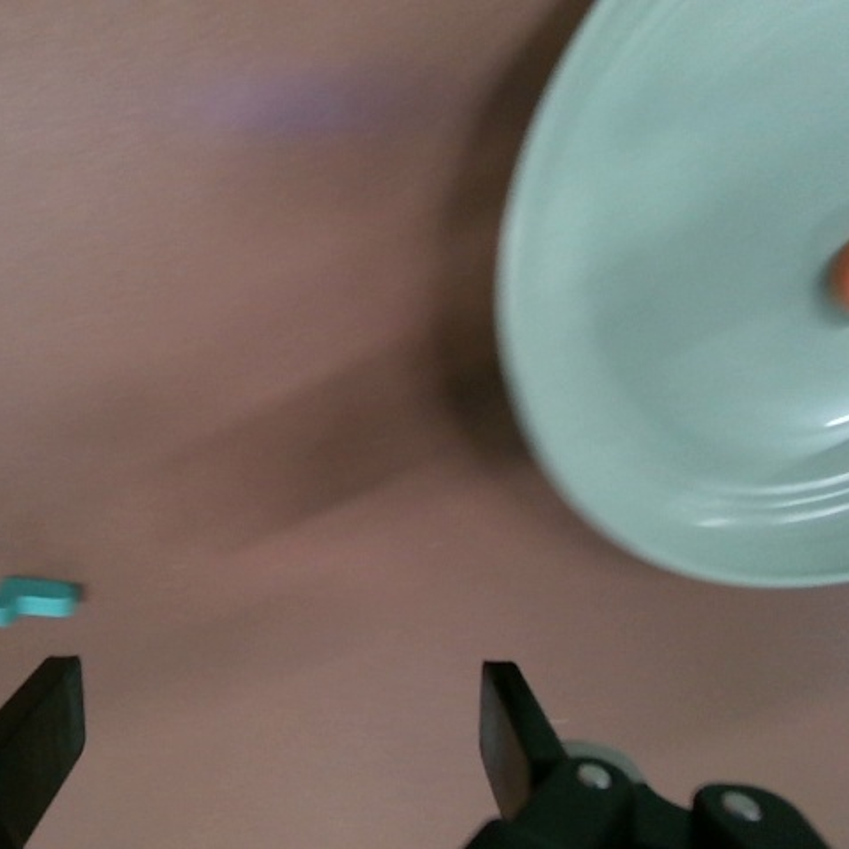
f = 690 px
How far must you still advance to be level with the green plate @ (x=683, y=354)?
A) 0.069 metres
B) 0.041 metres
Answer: B) 0.041 metres
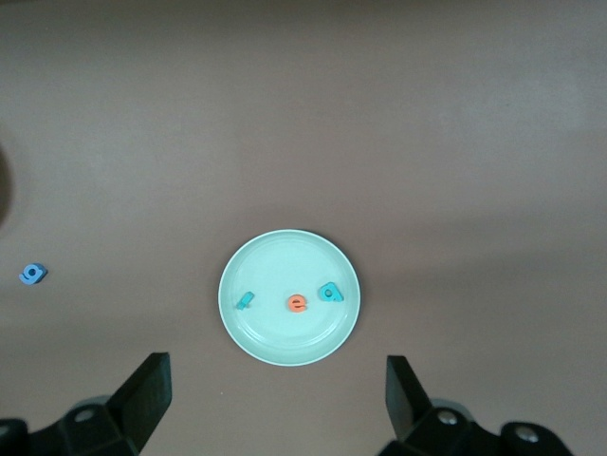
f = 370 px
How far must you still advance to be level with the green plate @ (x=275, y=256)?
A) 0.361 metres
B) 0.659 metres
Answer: A) 0.361 metres
